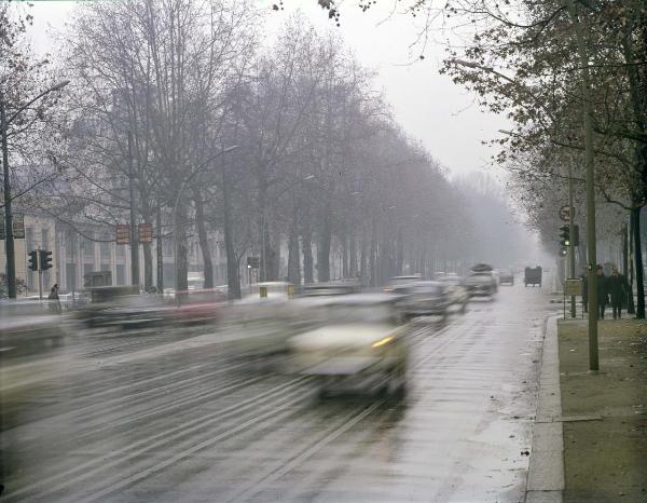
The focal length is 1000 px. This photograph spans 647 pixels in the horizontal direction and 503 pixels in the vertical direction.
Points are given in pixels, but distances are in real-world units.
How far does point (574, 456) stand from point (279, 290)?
22515 mm

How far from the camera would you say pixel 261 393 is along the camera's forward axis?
15.5m

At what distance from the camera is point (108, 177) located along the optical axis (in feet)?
180

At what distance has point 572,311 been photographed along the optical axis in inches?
1407

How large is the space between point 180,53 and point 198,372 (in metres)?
39.5

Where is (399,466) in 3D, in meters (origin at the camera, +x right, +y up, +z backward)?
(0.71, -2.00, -9.30)

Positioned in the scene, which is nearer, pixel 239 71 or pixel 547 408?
pixel 547 408

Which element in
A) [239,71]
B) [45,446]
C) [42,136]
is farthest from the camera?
[239,71]

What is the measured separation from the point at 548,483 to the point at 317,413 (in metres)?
5.31

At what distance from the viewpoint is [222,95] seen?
188 ft

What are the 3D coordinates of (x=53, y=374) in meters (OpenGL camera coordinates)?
(-4.79, -2.17, -17.70)

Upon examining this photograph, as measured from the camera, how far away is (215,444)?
10.7 metres

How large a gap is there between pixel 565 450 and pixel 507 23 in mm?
11135

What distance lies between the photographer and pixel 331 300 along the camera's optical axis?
19.7m

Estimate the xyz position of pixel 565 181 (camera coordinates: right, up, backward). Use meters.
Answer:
(9.96, 2.86, -41.12)

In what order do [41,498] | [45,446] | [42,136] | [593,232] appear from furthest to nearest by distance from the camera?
[42,136] > [593,232] > [45,446] > [41,498]

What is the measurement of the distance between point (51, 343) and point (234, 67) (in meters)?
43.1

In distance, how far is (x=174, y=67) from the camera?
55.9 metres

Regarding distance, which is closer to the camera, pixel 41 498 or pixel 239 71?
pixel 41 498

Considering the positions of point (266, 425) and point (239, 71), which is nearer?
point (266, 425)

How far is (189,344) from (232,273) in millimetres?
36111

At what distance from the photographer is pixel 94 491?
8336 mm

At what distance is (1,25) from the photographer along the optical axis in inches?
1348
